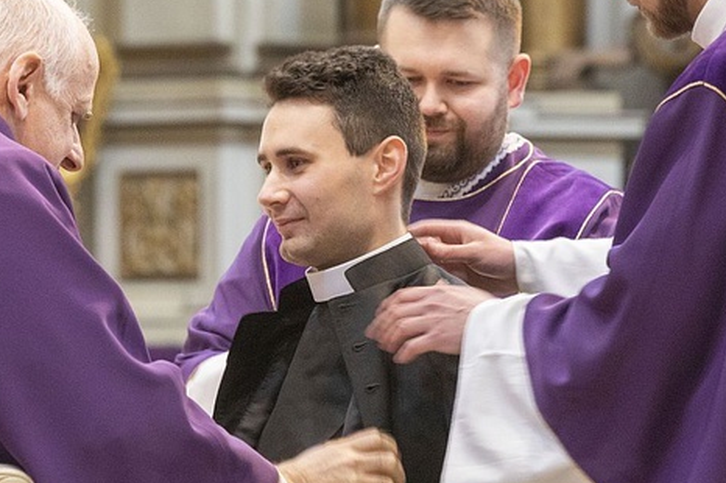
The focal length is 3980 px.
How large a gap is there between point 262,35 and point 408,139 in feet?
30.8

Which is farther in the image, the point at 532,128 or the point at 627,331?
the point at 532,128

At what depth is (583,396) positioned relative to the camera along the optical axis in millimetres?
5652

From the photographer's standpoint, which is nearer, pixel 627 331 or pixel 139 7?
pixel 627 331

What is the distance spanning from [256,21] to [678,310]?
10521mm

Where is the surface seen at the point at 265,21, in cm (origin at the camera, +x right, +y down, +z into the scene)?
(-39, -89, 1610)

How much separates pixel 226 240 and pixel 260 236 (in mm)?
7805

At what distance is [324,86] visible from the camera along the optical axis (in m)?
6.64

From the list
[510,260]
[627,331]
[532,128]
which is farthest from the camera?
[532,128]

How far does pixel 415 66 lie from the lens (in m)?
7.53

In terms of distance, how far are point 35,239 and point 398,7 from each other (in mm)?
2136

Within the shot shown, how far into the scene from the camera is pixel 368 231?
654 cm

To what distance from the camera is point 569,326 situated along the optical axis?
5738 millimetres

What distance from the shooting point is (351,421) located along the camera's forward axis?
6329mm

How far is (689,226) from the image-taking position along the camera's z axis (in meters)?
5.56

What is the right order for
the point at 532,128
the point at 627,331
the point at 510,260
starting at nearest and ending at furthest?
1. the point at 627,331
2. the point at 510,260
3. the point at 532,128

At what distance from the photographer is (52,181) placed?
5836mm

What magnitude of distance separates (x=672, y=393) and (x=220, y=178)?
10050 mm

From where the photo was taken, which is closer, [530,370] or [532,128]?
[530,370]

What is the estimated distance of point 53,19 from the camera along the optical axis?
617 cm

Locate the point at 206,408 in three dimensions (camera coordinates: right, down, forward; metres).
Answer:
(-0.29, 0.31, 7.25)

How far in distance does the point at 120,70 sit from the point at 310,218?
382 inches

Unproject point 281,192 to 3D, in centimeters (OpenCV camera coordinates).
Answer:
(-13, -8, 651)
